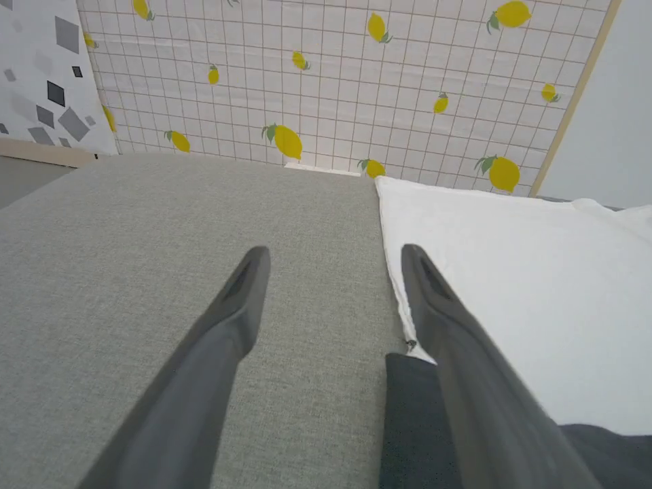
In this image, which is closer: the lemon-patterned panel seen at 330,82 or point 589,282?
point 589,282
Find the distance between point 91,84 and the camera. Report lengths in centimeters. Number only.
89.8
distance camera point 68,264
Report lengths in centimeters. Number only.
26.5
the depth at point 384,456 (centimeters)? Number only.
16.5
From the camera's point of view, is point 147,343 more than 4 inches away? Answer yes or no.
yes
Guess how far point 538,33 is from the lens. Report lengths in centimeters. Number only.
66.4
